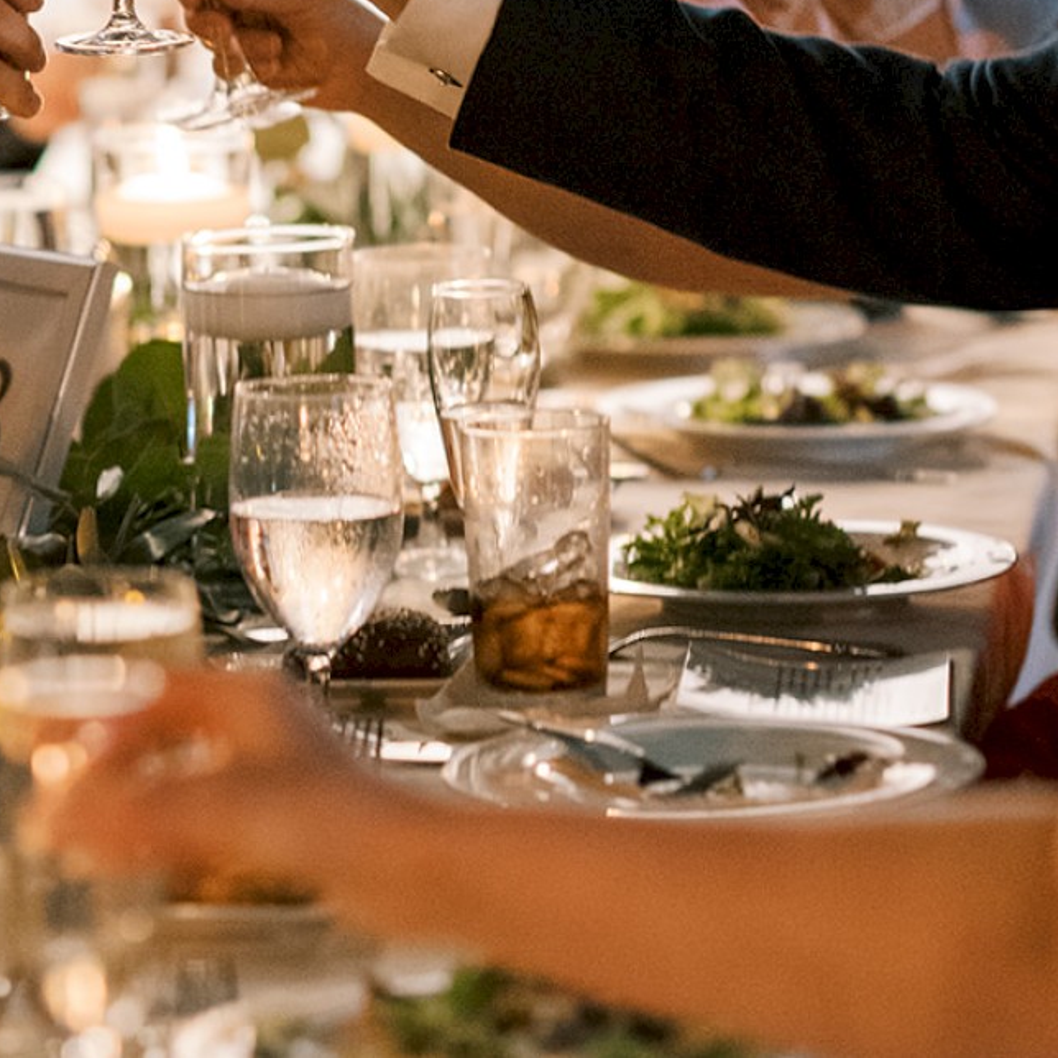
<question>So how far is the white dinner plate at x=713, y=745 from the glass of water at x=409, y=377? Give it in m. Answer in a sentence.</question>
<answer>The 3D distance between the white dinner plate at x=713, y=745 and the glass of water at x=409, y=377 comes to 0.62 m.</answer>
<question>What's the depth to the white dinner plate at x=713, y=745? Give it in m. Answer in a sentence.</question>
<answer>Seen from the camera, the white dinner plate at x=713, y=745 lies at a depth of 1.66 m.</answer>
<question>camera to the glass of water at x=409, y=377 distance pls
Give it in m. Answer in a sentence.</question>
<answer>The distance between the lens and the glass of water at x=409, y=377 is 2.25 m.</answer>
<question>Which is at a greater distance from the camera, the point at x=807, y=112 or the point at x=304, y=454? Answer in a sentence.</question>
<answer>When the point at x=807, y=112 and the point at x=304, y=454 are compared by camera distance, the farther is the point at x=807, y=112.</answer>
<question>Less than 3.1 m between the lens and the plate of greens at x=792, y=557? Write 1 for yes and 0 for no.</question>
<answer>1</answer>
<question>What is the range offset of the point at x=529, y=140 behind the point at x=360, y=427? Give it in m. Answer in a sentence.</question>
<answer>Behind the point at x=360, y=427, at a greater camera distance, sits the point at x=529, y=140, by 0.29 m.</answer>
